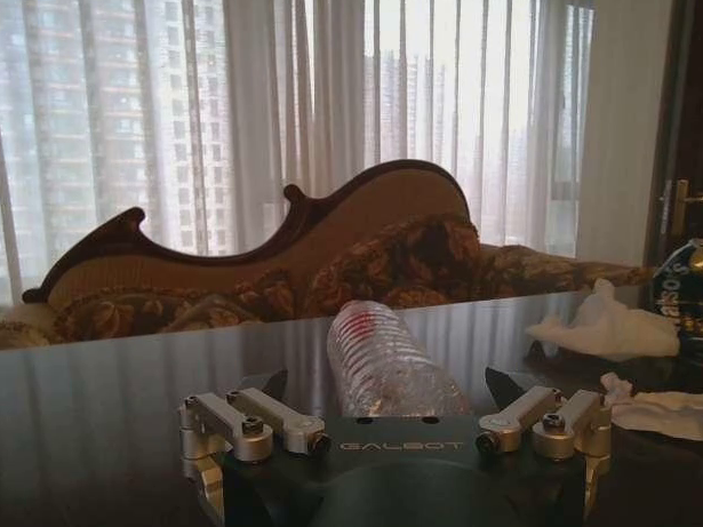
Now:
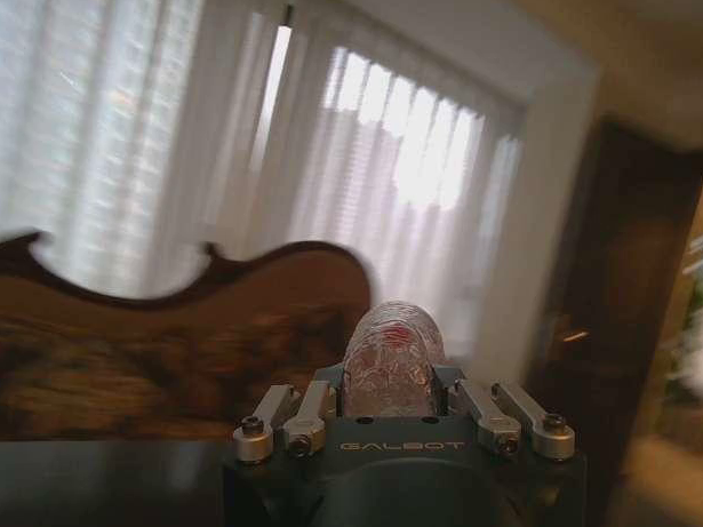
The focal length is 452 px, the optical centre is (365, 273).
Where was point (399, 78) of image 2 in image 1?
out of view
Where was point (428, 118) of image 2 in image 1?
[480, 8]
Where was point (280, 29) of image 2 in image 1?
out of view
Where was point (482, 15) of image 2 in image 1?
out of view
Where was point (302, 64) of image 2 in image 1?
out of view
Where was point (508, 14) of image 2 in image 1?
out of view
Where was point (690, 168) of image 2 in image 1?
out of view
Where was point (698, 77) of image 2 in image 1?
out of view
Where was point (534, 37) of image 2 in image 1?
out of view
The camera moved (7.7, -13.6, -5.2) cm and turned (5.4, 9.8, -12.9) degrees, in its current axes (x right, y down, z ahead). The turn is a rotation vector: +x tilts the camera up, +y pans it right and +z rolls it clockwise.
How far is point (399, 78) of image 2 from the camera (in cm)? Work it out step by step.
Same point in image 1: out of view, so can't triangulate
Estimated depth ≈ 244.0 cm
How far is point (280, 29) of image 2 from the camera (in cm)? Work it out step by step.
Same point in image 1: out of view, so can't triangulate
Estimated depth ≈ 207.0 cm
